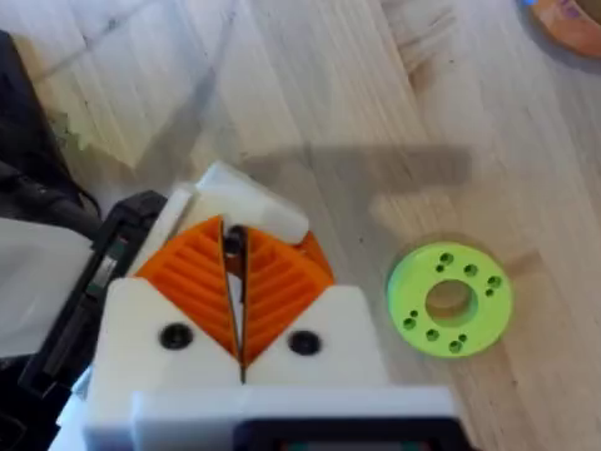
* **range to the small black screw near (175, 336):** 14 centimetres
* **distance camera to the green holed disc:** 35 centimetres
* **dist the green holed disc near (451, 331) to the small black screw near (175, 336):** 28 centimetres
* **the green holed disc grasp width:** 9 centimetres
